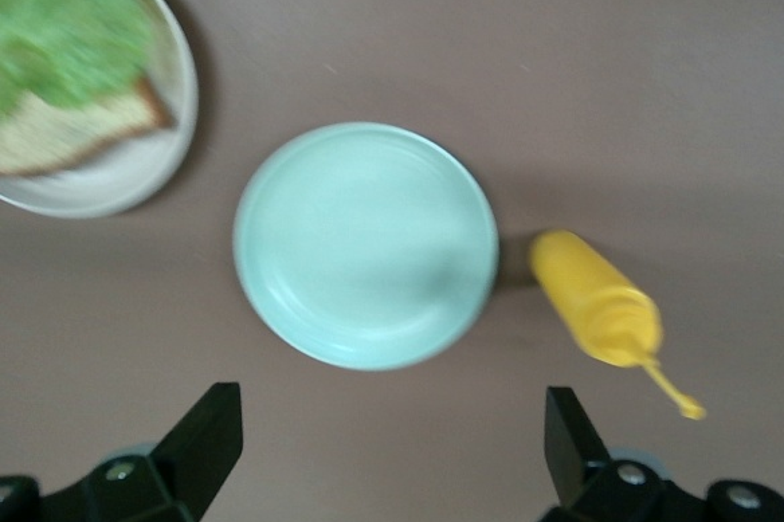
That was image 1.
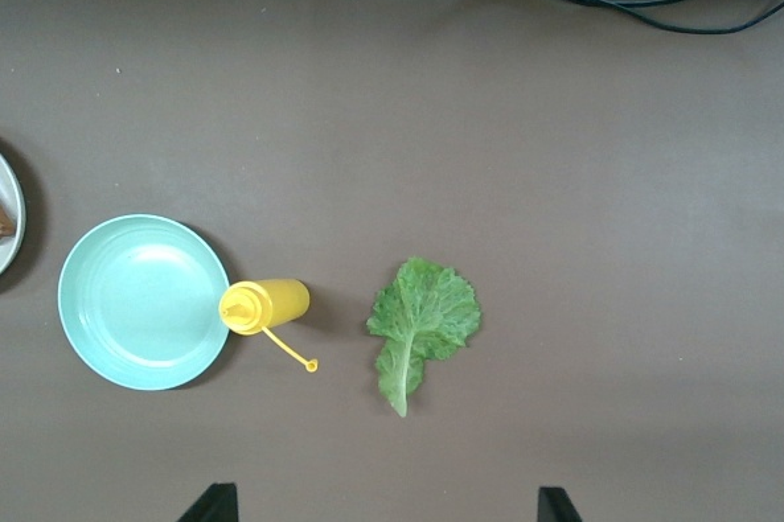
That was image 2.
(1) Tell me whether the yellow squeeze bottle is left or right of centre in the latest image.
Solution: left
